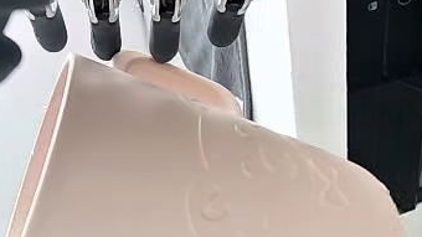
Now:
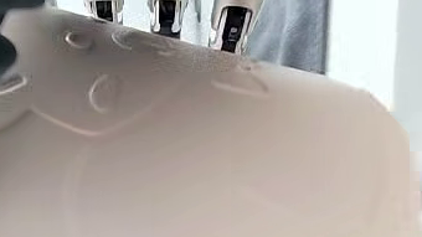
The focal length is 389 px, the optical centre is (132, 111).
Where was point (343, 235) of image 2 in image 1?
out of view
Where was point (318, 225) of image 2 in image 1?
out of view
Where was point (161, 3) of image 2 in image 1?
on the gripper
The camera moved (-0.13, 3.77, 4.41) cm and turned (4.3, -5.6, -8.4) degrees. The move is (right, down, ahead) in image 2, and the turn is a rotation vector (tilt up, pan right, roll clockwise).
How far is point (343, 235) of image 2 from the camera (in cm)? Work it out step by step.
In image 1: out of view, so can't triangulate
Depth by eye: about 8.3 cm
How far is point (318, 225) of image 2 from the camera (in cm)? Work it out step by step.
In image 1: out of view, so can't triangulate
Depth by eye: about 8.2 cm
